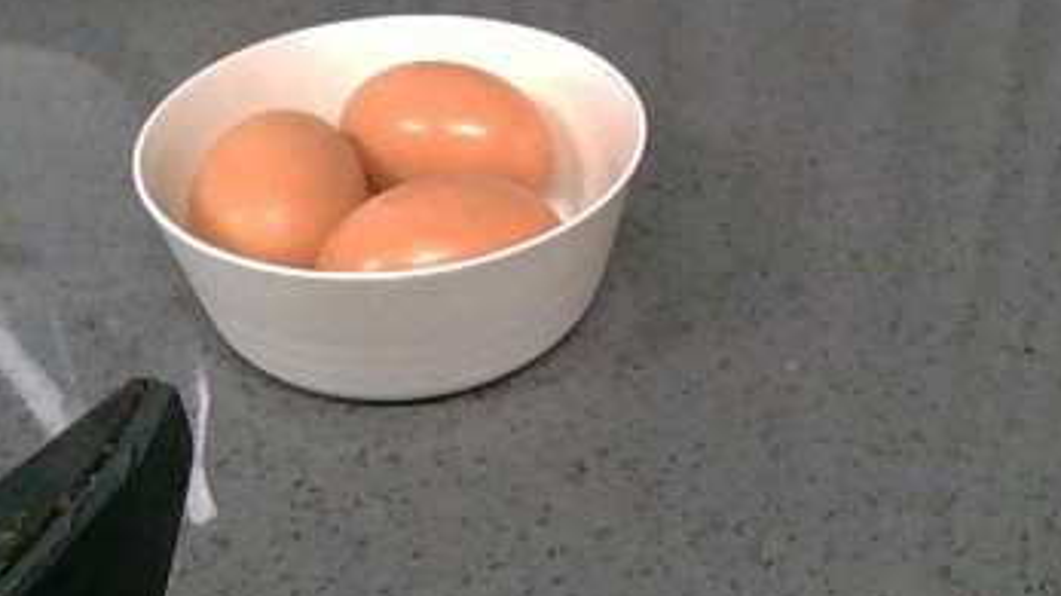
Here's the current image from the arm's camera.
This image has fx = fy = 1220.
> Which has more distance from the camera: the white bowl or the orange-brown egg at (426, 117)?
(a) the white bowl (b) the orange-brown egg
b
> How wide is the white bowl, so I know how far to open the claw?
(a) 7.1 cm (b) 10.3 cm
b
